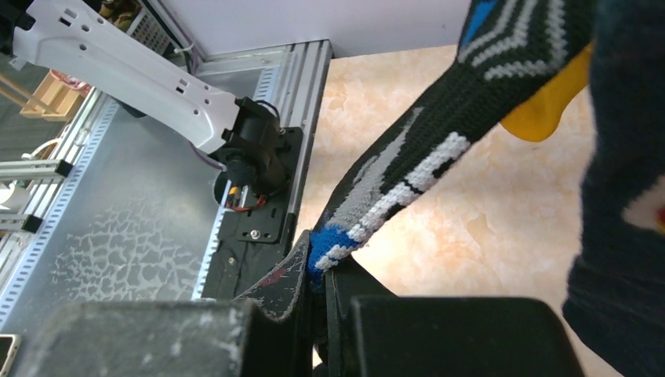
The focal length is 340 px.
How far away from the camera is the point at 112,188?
62.5 cm

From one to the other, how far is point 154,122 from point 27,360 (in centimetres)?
44.2

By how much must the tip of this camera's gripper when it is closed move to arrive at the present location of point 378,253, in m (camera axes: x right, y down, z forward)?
(0.063, 0.060, 0.287)

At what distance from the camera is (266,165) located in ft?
1.42

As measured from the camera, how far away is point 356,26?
623mm

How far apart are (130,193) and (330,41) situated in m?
0.47

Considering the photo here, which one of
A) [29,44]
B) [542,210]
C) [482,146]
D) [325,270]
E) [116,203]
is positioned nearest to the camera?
[325,270]

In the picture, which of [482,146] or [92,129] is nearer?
[482,146]

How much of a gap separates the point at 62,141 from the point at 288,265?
2.848ft

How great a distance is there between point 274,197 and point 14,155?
8.647 ft

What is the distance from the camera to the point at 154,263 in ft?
1.71

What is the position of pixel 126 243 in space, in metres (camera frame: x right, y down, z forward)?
(-0.341, 0.086, 0.556)

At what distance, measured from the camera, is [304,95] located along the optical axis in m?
0.60

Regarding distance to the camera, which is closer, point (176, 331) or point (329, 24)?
point (176, 331)

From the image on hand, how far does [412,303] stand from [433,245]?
1.341ft

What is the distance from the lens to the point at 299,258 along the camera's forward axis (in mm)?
107

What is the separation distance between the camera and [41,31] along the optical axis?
0.951 ft

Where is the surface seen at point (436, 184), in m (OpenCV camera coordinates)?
(0.140, -0.008, 0.457)

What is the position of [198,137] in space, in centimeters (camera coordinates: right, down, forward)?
(-15.5, -6.1, 39.1)

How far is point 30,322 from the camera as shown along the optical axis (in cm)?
53.5

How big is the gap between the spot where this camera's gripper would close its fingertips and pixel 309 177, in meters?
0.38

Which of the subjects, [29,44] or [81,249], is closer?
[29,44]

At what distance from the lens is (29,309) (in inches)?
21.56

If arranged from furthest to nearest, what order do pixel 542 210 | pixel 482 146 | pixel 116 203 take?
pixel 116 203
pixel 482 146
pixel 542 210

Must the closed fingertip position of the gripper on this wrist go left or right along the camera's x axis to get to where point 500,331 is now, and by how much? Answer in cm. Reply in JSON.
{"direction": "right", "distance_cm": 2.0}

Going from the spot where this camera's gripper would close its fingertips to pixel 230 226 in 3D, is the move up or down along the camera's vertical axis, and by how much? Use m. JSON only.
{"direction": "down", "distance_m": 0.033}

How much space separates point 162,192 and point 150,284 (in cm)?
16.4
